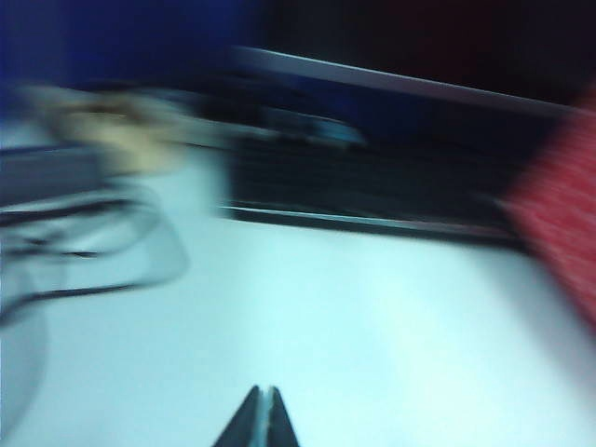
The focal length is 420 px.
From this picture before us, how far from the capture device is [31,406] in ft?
0.723

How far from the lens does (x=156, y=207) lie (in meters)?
0.393

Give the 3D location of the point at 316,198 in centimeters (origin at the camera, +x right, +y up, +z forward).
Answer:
(1.0, 2.5, 40.9)

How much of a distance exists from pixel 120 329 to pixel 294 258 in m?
0.155

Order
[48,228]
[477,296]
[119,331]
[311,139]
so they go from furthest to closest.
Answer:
[311,139], [477,296], [48,228], [119,331]

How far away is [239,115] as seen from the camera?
1.692 ft

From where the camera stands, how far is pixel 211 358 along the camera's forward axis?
0.271 m

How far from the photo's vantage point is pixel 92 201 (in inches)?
14.10

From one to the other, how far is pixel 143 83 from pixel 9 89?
16.1 cm

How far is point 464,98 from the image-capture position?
44.8cm

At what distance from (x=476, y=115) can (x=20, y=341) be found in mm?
537

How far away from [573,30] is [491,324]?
319 mm

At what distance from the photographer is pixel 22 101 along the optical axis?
1.507 ft

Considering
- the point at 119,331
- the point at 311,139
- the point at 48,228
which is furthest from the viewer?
the point at 311,139

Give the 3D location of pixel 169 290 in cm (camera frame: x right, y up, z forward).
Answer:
(-10.0, -4.8, 31.1)

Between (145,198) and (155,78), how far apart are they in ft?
0.819

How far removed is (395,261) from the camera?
1.346 feet

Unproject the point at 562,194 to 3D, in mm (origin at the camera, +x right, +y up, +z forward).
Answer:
(248, 29, 411)

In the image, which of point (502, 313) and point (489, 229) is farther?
point (489, 229)

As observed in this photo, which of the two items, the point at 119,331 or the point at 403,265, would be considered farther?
the point at 403,265

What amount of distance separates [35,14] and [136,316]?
42.7cm

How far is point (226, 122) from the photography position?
1.673 feet
